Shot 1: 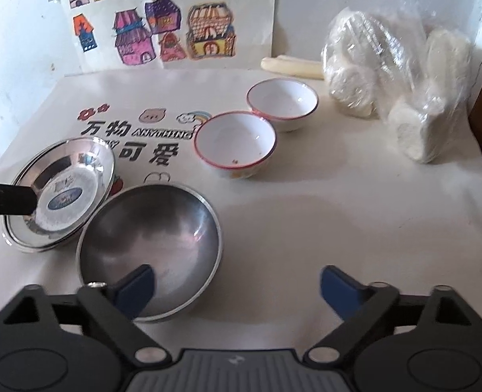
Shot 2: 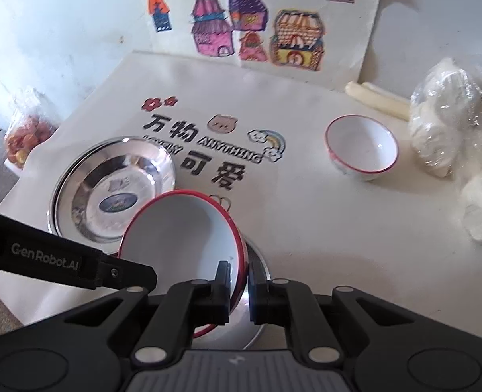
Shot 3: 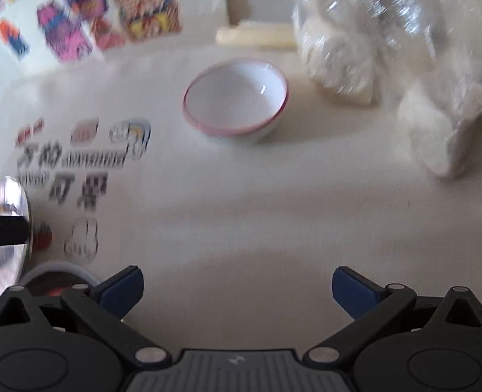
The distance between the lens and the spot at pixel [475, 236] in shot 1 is 255 mm.
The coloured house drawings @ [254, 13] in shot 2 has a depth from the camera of 374 mm.
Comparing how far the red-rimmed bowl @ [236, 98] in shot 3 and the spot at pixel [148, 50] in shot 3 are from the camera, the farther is the spot at pixel [148, 50] in shot 3.
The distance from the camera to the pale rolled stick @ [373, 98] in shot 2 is 379 mm.
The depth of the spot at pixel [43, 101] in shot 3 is 355 mm.
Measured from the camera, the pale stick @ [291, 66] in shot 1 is 426 mm away.
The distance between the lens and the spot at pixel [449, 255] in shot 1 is 248 mm.
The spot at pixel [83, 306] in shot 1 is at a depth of 72 mm.
